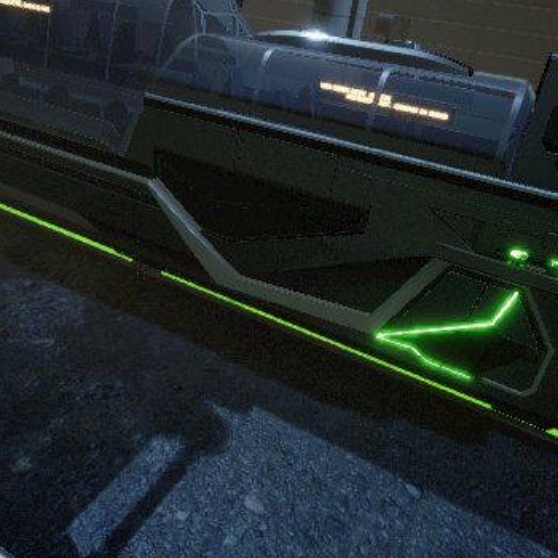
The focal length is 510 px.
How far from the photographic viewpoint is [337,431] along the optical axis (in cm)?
839

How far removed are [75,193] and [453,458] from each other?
8110 mm

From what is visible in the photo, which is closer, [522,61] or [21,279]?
[21,279]

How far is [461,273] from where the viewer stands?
7.43 metres

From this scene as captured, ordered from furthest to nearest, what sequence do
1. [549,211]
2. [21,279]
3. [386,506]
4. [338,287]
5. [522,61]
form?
[522,61] → [21,279] → [338,287] → [386,506] → [549,211]

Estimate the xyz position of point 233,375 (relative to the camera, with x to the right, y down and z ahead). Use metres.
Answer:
(-0.83, 1.65, 9.09)

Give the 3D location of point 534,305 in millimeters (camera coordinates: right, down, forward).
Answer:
(3456, 320, 7248)

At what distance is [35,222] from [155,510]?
855cm

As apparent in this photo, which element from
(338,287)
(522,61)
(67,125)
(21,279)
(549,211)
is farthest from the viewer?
(522,61)

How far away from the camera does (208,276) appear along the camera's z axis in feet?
31.4

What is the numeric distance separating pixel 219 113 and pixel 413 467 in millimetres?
6079

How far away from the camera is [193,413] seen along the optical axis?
817 centimetres

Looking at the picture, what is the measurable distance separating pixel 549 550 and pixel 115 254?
9.50 meters

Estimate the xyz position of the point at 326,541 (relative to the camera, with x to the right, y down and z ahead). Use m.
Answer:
(0.56, 3.25, 6.75)

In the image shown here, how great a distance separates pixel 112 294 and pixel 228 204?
12.8 feet

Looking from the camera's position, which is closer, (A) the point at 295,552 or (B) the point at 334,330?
(A) the point at 295,552

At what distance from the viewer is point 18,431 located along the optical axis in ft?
23.9

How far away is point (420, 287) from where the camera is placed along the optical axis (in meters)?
7.84

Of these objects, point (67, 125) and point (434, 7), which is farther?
point (434, 7)

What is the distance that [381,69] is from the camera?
23006 mm

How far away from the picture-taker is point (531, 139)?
6.24 meters

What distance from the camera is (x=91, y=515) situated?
6.44m

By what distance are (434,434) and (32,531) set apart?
602 cm
